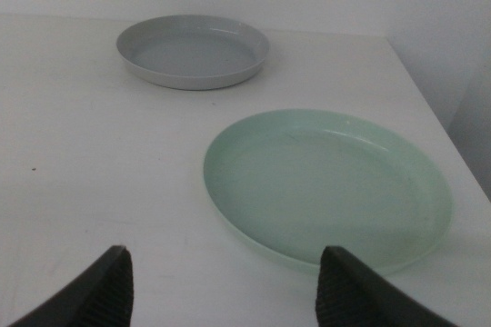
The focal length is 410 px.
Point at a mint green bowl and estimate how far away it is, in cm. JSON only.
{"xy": [320, 182], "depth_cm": 34.1}
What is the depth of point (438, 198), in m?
0.319
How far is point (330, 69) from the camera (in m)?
0.506
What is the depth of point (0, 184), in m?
0.325
